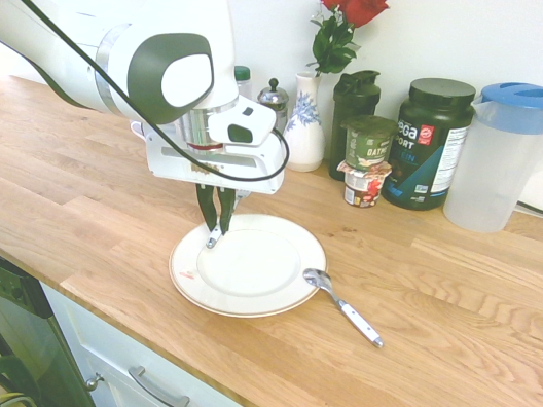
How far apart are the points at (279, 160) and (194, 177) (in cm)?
12.6
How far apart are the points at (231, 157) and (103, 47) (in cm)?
20.5
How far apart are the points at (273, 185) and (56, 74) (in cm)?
27.8
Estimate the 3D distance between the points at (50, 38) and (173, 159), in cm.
20.9
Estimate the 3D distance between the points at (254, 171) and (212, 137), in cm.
7.3
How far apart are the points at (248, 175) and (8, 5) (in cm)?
30.5
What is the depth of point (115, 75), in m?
0.383
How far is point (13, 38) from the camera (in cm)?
37.6
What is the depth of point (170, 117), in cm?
41.2
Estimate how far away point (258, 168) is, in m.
0.532
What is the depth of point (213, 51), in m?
0.420
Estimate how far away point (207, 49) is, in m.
0.408
